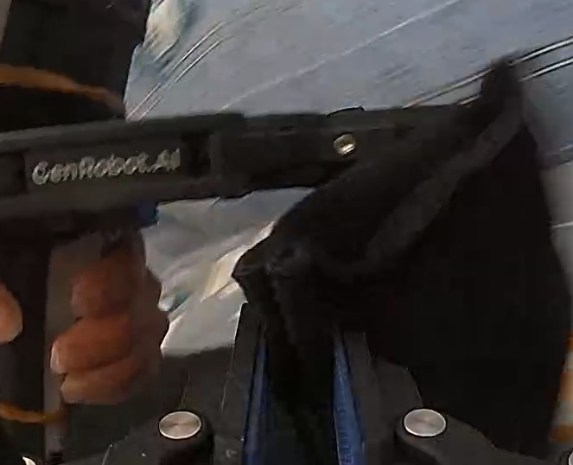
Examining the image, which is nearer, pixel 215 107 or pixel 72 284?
pixel 72 284

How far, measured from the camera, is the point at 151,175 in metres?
0.106

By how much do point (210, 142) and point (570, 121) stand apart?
39.9 cm

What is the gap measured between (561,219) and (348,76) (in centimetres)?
24.9

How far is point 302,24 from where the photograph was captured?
51.0 centimetres

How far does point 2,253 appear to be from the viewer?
0.135m

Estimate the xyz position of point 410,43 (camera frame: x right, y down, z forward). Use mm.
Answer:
(113, -170, 455)

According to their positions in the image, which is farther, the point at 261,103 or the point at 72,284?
the point at 261,103

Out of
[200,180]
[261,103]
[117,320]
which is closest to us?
[200,180]

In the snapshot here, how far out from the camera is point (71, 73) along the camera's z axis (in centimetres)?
14.3

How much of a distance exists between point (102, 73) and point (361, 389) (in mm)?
125

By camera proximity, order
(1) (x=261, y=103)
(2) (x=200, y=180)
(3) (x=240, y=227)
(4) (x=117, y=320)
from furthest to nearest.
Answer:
1. (3) (x=240, y=227)
2. (1) (x=261, y=103)
3. (4) (x=117, y=320)
4. (2) (x=200, y=180)

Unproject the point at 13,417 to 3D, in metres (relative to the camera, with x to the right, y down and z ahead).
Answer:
(-0.088, 0.062, 0.150)

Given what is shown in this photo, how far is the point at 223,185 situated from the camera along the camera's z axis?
0.109 meters

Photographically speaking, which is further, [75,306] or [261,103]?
[261,103]

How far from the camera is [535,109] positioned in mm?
413

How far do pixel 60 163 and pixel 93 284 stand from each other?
0.061 meters

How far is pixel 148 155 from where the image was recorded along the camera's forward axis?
0.105 m

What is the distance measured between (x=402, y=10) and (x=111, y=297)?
397mm

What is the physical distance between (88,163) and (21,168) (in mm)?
18

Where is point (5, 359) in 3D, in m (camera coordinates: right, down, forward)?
(-0.087, 0.041, 0.147)

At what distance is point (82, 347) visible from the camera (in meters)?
0.157

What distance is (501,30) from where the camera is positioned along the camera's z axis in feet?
1.326
